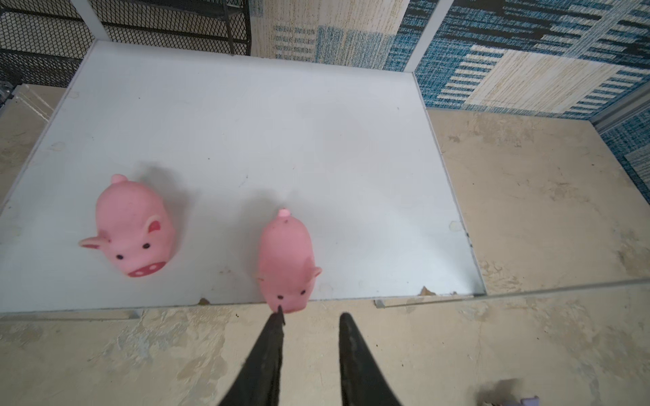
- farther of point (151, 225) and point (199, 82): point (199, 82)
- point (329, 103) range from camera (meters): 0.197
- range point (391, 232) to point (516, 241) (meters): 0.342
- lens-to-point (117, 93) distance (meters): 0.171
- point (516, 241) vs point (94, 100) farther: point (516, 241)
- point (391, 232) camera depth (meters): 0.155
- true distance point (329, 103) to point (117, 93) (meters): 0.164
